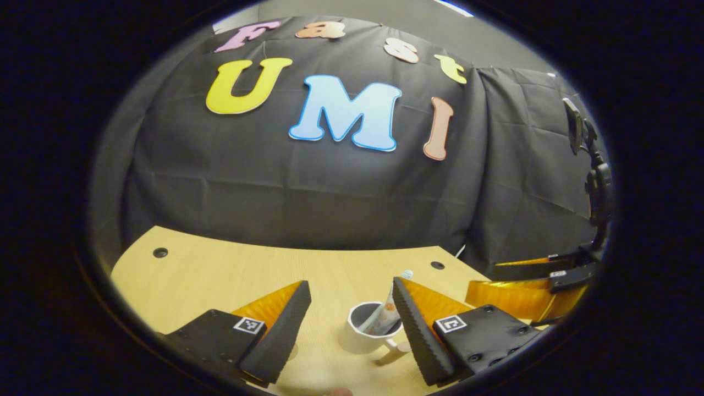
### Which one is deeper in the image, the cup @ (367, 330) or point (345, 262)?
Point (345, 262).

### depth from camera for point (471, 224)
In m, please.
0.851 m.

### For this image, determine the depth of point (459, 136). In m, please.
0.739 m.

